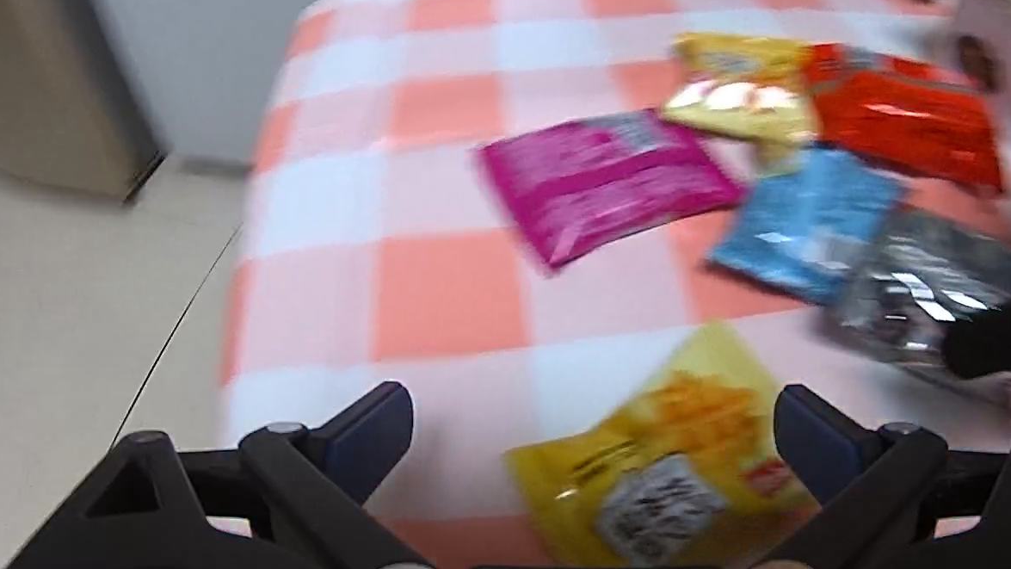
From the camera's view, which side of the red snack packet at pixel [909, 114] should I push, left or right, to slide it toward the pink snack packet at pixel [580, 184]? right
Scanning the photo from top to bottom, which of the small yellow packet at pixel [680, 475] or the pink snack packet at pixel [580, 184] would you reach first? the pink snack packet
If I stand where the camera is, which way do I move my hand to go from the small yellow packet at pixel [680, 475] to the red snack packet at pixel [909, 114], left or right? right
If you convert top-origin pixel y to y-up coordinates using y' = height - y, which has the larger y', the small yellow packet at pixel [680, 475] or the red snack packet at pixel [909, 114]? the red snack packet
